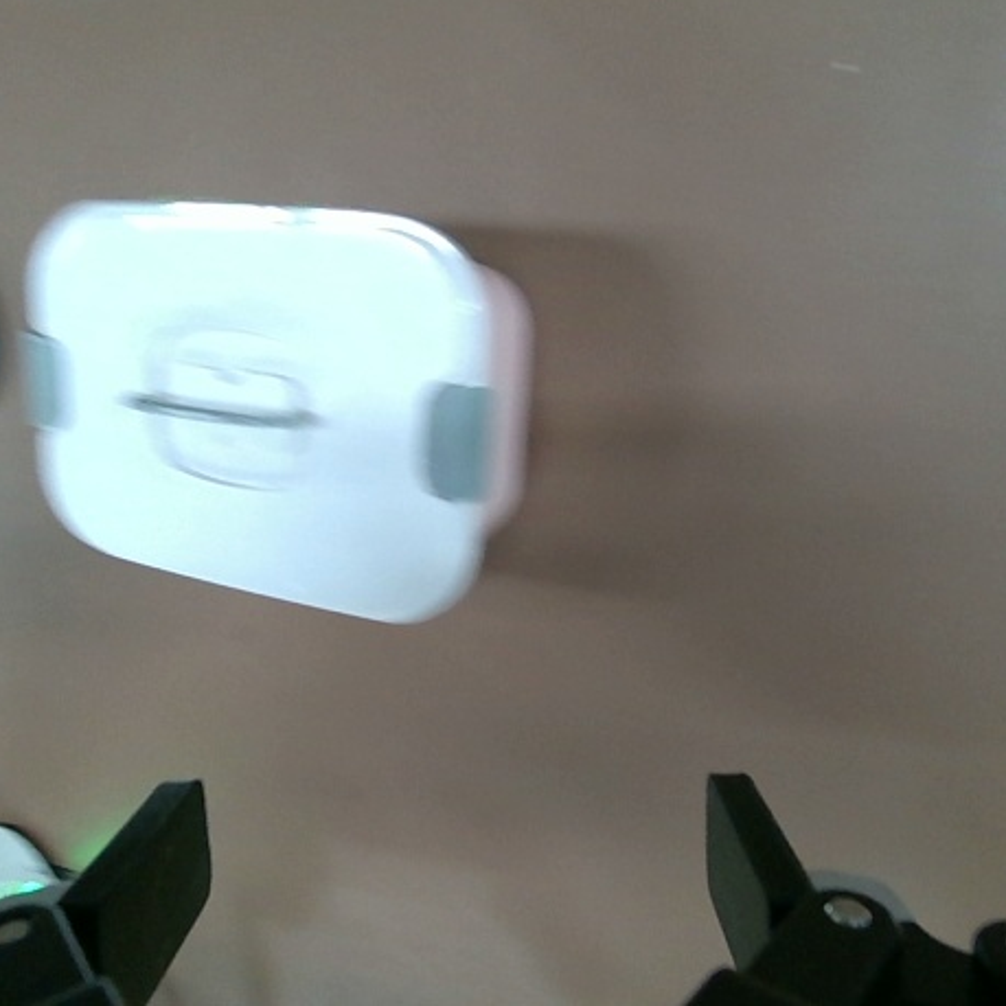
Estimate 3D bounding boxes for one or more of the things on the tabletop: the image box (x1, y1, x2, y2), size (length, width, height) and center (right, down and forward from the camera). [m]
- white plastic food container: [26, 202, 528, 622], [0.335, 0.236, 0.158], [-0.137, -0.075, 0.588] m

